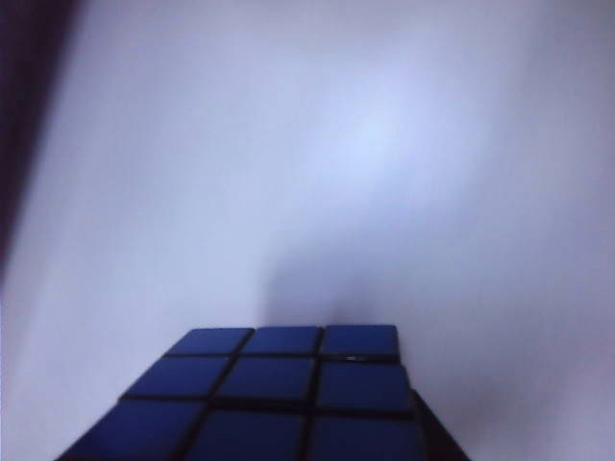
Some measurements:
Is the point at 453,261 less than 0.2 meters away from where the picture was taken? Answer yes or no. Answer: yes
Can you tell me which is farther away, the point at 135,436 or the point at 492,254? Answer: Farther: the point at 492,254
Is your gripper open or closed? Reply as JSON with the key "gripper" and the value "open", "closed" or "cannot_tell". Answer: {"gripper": "cannot_tell"}
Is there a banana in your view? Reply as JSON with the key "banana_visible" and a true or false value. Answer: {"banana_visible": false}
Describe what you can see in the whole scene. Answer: A puzzle cube with blue square tiles separated by black lines sits at the bottom of the view, partly cut off by the edge. Behind it is a plain, pale, blurry surface with a soft bright patch and some shadow. A dark, out-of-focus strip runs along the upper left edge.
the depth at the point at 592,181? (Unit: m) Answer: About 0.126 meters from the camera.
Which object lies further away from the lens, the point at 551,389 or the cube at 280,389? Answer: The point at 551,389 is farther.
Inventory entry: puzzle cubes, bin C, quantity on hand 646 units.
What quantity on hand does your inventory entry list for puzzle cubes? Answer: The entry lists 646 units on hand.
